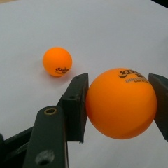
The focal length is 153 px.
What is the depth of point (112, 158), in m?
0.166
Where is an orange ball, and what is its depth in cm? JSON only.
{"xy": [121, 103], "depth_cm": 7.9}
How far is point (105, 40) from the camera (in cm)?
30.3
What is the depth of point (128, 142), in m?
0.181
